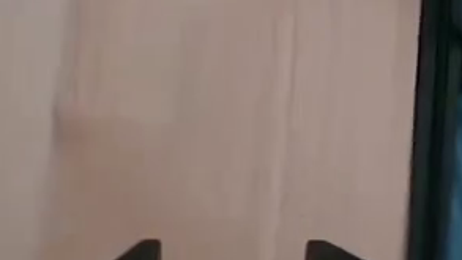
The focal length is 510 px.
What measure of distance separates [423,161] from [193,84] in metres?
0.104

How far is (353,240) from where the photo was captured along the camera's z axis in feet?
0.698

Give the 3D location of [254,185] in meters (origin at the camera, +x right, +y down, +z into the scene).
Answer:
(0.009, 0.022, 0.206)

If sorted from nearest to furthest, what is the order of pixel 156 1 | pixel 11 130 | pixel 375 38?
pixel 11 130 < pixel 156 1 < pixel 375 38

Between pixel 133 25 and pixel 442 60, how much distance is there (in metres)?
0.134

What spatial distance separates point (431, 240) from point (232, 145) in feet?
0.310

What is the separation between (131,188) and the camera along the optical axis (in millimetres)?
195

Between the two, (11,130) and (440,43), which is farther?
(440,43)

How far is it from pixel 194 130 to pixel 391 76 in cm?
8.9

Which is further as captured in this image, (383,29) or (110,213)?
(383,29)

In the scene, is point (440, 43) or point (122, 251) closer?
point (122, 251)

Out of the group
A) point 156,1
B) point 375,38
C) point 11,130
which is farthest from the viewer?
point 375,38

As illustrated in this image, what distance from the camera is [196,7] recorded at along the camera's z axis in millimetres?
211

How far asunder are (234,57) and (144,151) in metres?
0.053

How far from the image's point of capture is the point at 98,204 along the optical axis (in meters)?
0.191

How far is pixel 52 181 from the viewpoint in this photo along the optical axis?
7.40 inches

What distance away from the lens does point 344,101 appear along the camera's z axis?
220mm

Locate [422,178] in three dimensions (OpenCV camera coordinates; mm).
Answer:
(80, 21, 222)

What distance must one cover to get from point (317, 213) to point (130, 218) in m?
0.076

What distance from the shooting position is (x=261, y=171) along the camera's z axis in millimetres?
208

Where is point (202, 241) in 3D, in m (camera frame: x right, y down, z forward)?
(-0.011, 0.044, 0.198)

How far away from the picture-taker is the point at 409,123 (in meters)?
0.226

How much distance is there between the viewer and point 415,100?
228mm
